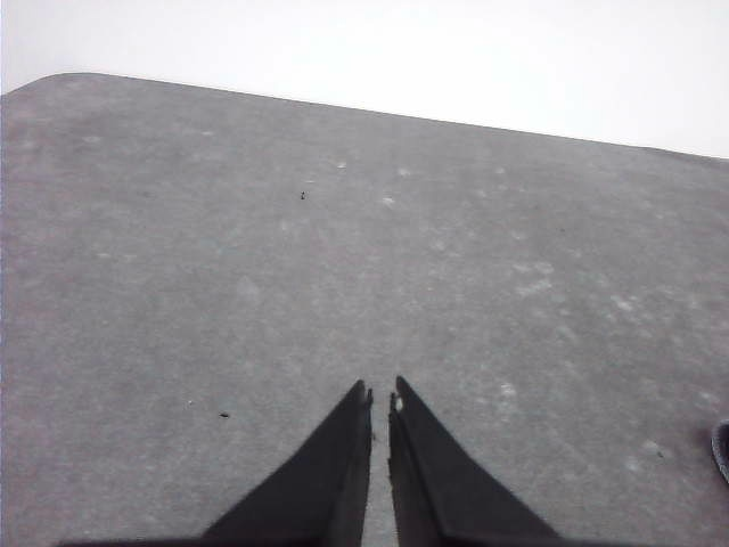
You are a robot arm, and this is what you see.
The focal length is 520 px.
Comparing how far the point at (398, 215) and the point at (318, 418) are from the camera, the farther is the point at (398, 215).
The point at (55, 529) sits 20 centimetres from the camera.
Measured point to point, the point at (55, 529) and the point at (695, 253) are 51 centimetres apart.
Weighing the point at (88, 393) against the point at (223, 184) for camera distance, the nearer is the point at (88, 393).
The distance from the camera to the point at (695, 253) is 48 centimetres.
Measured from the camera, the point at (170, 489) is 22 centimetres away.
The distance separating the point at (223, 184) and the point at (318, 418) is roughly 28 centimetres.
